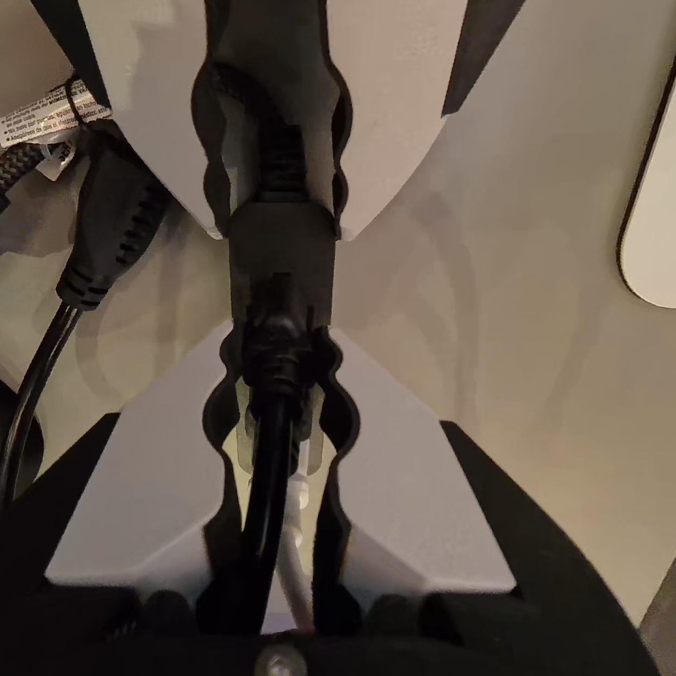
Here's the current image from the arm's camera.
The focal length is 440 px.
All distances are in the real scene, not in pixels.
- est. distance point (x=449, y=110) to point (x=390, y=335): 10.5 cm
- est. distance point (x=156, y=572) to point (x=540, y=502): 23.3 cm
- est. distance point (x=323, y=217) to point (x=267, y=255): 2.3 cm
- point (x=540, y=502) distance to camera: 24.4 cm
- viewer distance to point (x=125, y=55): 9.4 cm
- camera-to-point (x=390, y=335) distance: 20.0 cm
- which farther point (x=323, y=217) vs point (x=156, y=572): point (x=323, y=217)
